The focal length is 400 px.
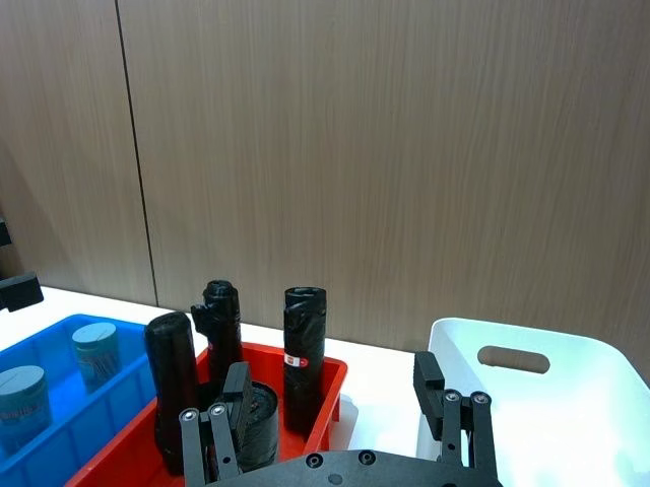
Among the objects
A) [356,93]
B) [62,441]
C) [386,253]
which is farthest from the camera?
[386,253]

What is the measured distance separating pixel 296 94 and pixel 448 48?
20.3 cm

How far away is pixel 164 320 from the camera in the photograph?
1.189 feet

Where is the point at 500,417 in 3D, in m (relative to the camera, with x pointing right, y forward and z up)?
(0.210, 0.471, -0.206)

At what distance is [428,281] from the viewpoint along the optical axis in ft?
1.876

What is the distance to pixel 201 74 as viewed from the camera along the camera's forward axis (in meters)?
0.580

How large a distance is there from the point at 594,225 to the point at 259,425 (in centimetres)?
46.6

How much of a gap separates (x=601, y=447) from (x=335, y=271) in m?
0.378

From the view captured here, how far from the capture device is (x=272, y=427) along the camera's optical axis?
24.4 centimetres

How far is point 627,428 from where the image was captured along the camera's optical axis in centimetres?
38.2

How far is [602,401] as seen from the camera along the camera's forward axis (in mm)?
424

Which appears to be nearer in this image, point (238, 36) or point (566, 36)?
point (566, 36)

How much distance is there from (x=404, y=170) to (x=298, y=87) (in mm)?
185

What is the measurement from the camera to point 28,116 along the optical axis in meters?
0.689

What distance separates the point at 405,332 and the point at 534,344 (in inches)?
7.61

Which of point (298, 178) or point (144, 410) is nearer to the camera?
point (144, 410)

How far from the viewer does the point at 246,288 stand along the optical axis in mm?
670

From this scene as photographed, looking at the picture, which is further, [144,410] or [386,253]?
[386,253]

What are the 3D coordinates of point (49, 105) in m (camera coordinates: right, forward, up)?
(-0.464, 0.670, 0.236)

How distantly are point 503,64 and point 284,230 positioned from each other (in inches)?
14.29

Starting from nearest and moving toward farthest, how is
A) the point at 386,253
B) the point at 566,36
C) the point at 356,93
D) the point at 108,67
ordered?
the point at 566,36
the point at 356,93
the point at 386,253
the point at 108,67

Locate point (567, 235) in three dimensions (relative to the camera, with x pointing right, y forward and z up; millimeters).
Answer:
(306, 497, 10)

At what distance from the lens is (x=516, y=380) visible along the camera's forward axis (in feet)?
1.550
